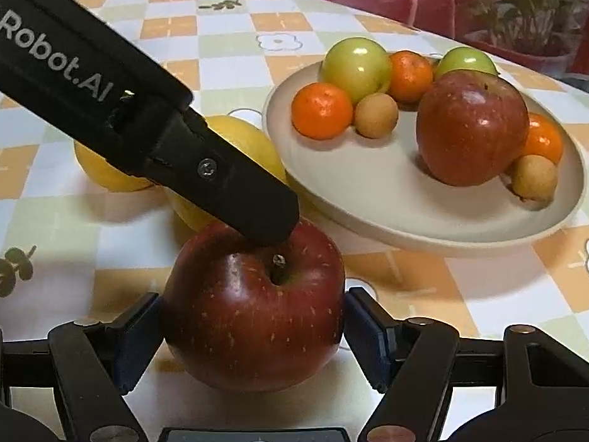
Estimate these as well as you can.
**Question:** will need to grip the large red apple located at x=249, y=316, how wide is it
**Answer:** 5.2 cm

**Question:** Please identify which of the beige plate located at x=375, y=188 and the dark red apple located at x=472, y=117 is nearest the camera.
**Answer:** The dark red apple

